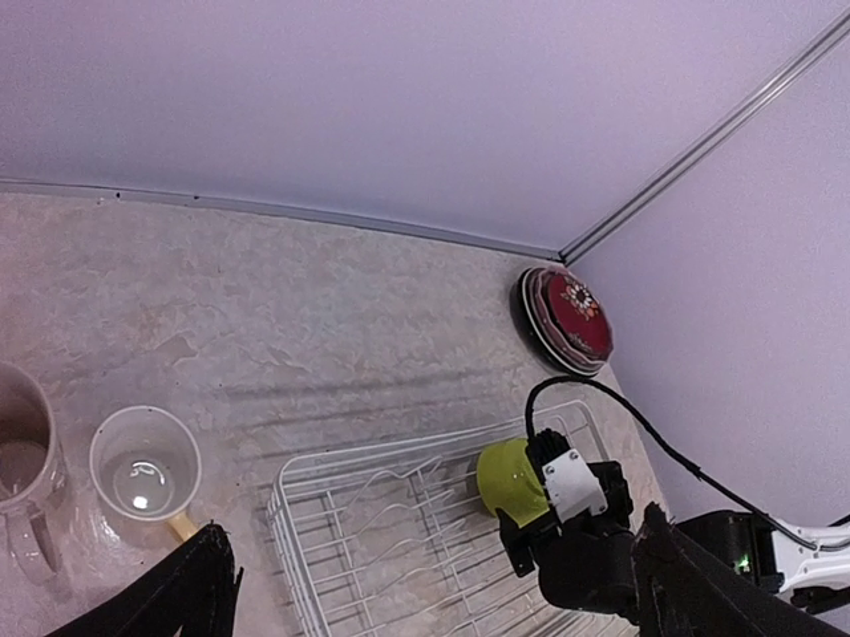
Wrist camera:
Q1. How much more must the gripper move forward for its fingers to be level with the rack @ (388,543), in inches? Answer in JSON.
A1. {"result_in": 9.2}

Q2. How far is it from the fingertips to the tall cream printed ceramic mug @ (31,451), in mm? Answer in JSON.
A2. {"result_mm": 385}

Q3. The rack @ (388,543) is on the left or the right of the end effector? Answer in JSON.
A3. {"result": "left"}

